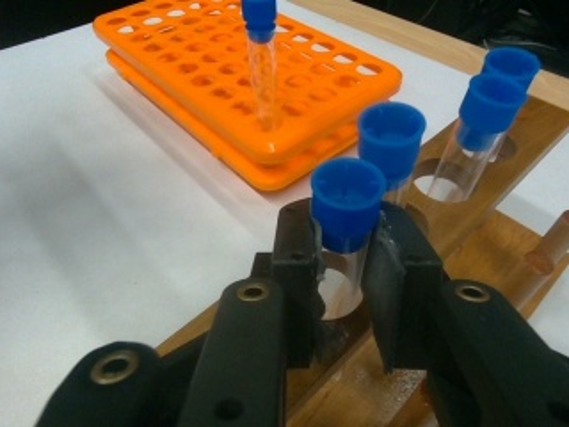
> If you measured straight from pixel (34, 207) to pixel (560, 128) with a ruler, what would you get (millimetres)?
about 295 mm
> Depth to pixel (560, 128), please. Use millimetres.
about 152 mm
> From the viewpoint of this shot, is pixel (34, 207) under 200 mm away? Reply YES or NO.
NO
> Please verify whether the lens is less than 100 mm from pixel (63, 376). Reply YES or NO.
NO
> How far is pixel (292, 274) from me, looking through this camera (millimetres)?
about 72 mm
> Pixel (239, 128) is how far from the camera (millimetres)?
about 224 mm
